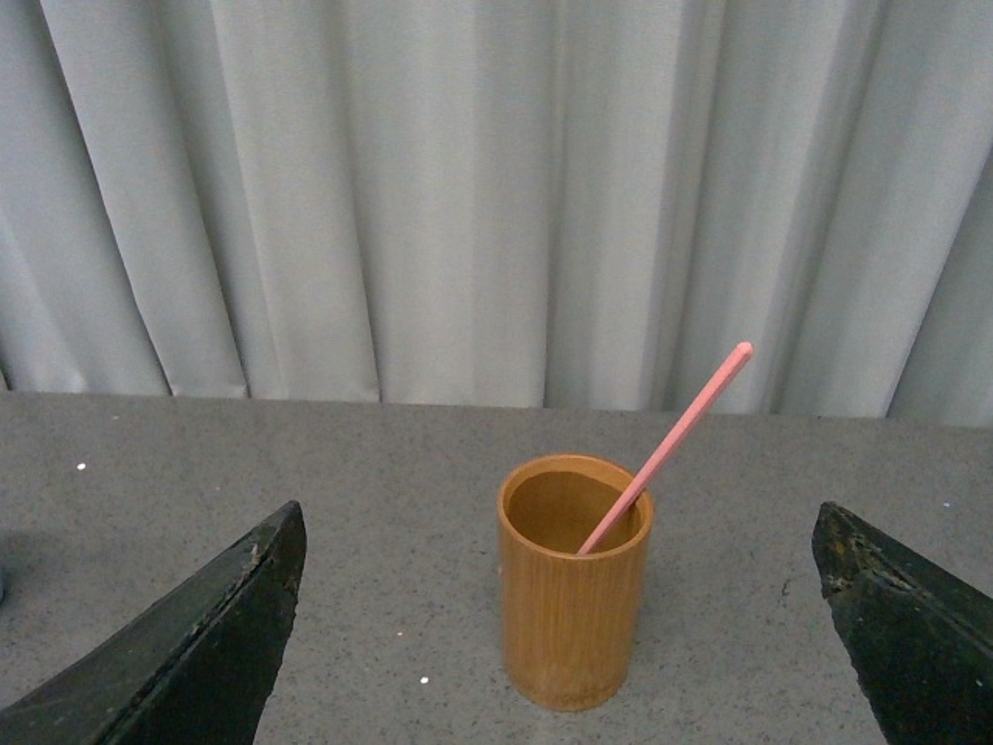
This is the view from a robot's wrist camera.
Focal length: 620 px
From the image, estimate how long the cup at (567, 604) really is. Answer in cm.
It's 14.9 centimetres long.
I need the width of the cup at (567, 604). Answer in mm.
I'd say 74 millimetres.
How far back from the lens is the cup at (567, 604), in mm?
312 millimetres, roughly.
